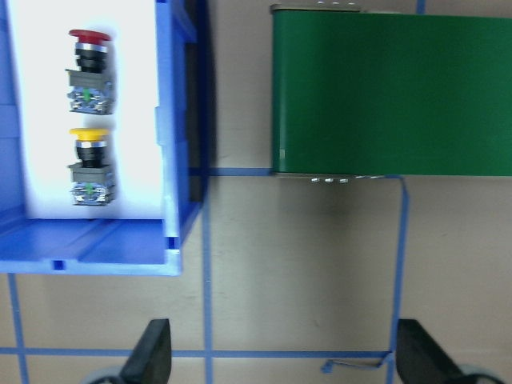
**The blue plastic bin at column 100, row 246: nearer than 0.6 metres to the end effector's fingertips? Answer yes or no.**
Yes

